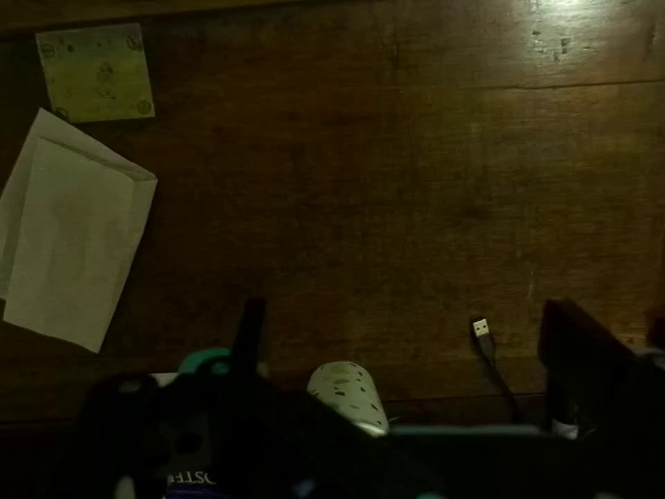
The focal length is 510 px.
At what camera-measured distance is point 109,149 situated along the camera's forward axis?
38.7 centimetres

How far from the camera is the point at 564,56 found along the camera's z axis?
0.37 meters

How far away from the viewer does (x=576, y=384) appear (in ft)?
0.46

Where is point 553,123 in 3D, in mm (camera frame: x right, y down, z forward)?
(164, -94, 386)

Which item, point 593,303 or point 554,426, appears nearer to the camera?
point 593,303

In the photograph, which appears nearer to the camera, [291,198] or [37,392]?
[291,198]

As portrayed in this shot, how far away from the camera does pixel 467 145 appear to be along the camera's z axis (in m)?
0.39

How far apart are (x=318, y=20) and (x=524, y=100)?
0.529 feet

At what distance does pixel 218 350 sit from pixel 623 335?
0.34 metres

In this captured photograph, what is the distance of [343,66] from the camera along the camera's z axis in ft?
1.22

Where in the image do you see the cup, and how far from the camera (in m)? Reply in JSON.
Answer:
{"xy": [350, 391], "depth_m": 0.388}

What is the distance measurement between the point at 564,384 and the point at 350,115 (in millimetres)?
277

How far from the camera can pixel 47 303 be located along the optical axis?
1.392 ft

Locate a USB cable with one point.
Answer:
(481, 333)

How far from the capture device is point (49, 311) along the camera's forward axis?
427 mm

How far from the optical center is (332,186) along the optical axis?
399 millimetres

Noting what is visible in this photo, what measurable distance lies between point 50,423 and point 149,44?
35.5cm

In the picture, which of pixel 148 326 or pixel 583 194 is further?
pixel 148 326

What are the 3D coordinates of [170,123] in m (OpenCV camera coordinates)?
(-0.124, -0.096, 0.383)
